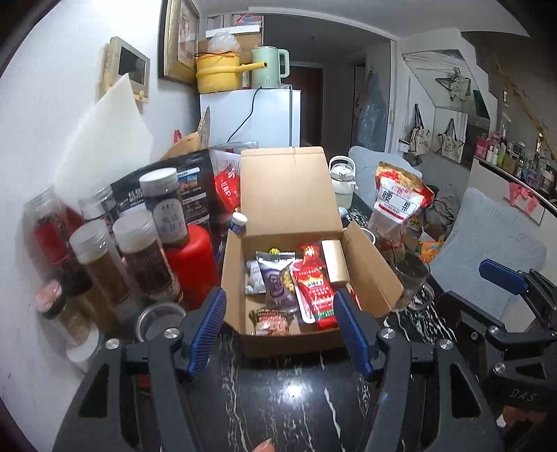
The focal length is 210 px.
true distance the gold bar at (334, 261) to the tub at (191, 261)	28.3 cm
depth at the gold bar at (334, 261)	43.9 cm
the point at (429, 355) depth	6.1 cm
spatial distance the red packet at (315, 288) to the point at (252, 162)	34.8 cm
the box at (288, 194) camera range	49.6 cm
the red packet at (315, 288) distance from lens	38.0 cm
